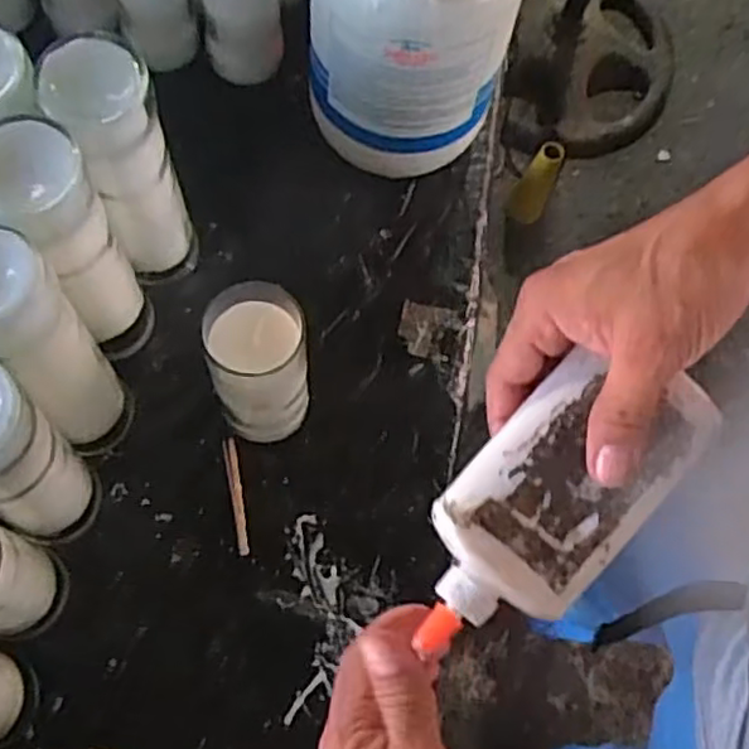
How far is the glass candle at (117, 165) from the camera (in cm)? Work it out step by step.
Edges: (66, 41), (191, 256)
True span ~ 17.8 cm
Span in the image = sqrt((191 - 66)**2 + (256 - 41)**2) = 249 px
Focal length ~ 780 px
Distance = focal length * true span / span in the image = 780 * 17.8 / 249 = 55.8 cm
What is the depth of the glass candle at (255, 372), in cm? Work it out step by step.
Edges: (248, 281), (264, 444)
True span ~ 11.7 cm
Span in the image = sqrt((264 - 248)**2 + (444 - 281)**2) = 164 px
Distance = focal length * true span / span in the image = 780 * 11.7 / 164 = 55.6 cm
